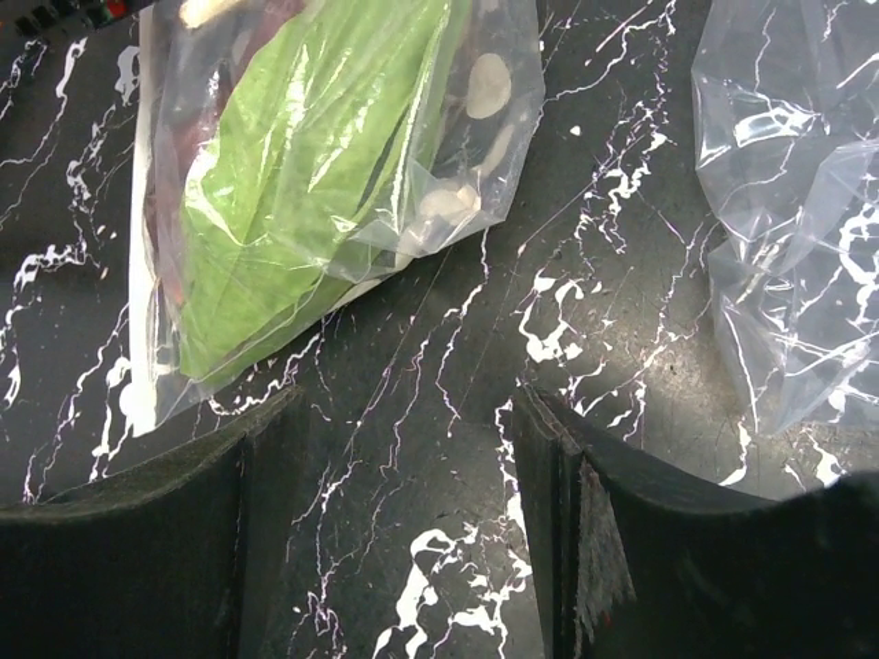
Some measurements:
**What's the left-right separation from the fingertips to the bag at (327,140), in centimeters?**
Left: 3 cm

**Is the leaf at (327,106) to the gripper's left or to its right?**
Left

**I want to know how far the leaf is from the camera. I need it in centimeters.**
Around 19 cm

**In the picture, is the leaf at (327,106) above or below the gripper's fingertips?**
Above

